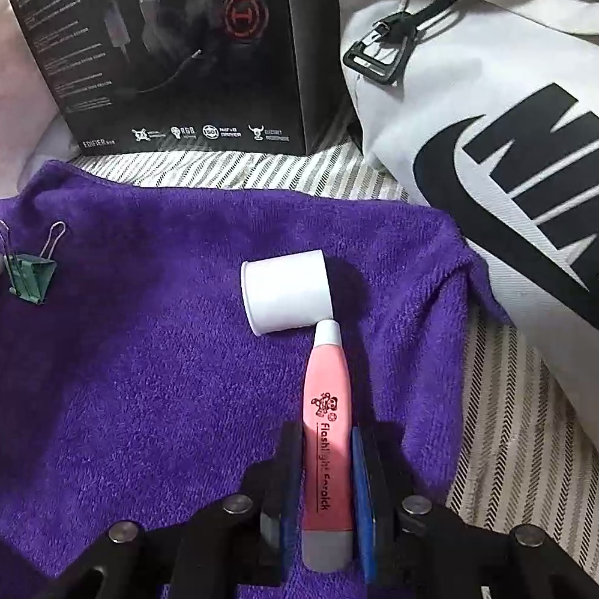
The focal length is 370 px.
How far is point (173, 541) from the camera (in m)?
0.065
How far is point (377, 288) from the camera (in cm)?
14.3
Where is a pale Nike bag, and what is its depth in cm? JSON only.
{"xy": [590, 202], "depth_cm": 7.8}
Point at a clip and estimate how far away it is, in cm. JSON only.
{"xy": [32, 277], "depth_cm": 16.0}
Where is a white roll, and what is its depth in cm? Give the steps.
Position in the image: (287, 295)
Edges: (243, 300), (328, 286)
Size in pixels = √((328 − 243)² + (300 − 286)²) = 86 px
Actual size ≈ 3.2 cm
Distance = focal length × actual size ÷ size in pixels = 370 × 3.2 ÷ 86 = 13.8 cm
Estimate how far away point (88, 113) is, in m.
0.201
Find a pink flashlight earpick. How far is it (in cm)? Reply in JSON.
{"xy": [327, 412], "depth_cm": 12.0}
